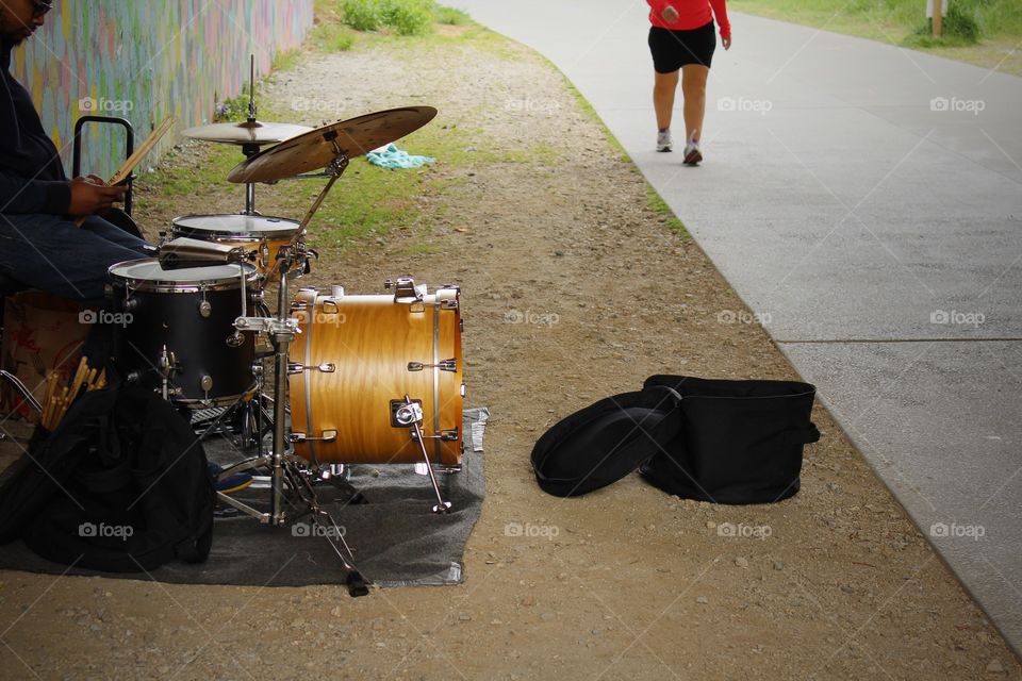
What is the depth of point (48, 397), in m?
4.06
